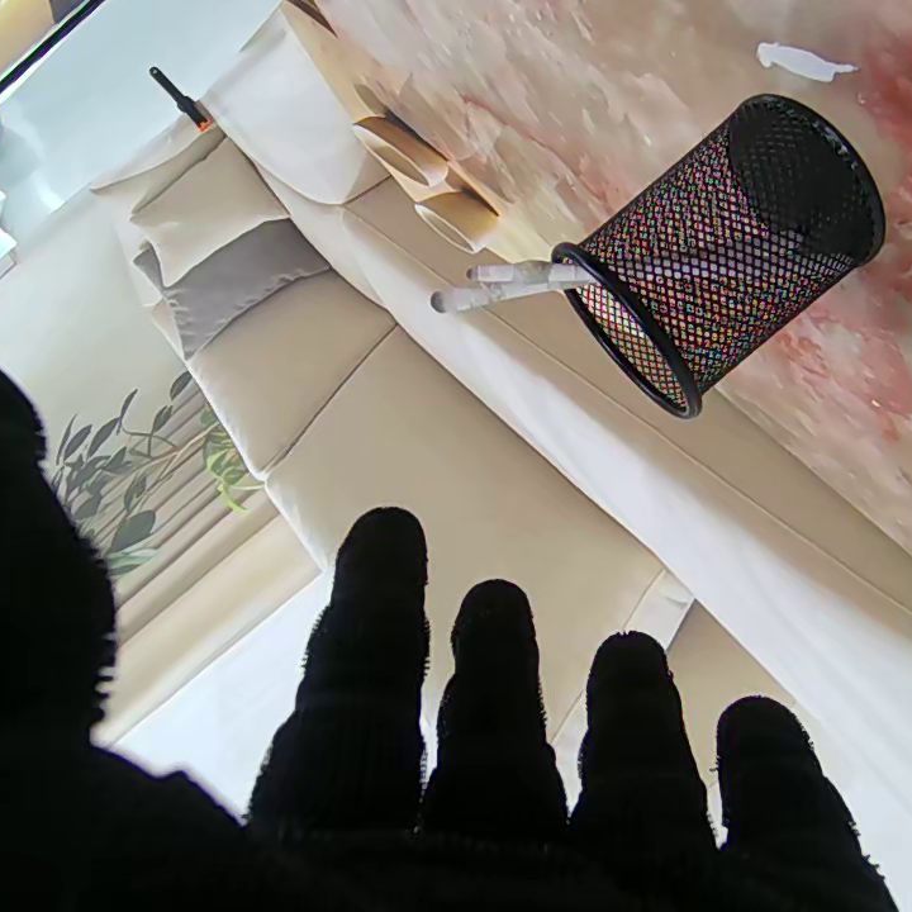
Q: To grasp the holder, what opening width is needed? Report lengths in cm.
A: 7.8
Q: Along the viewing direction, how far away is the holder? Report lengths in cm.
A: 26.8
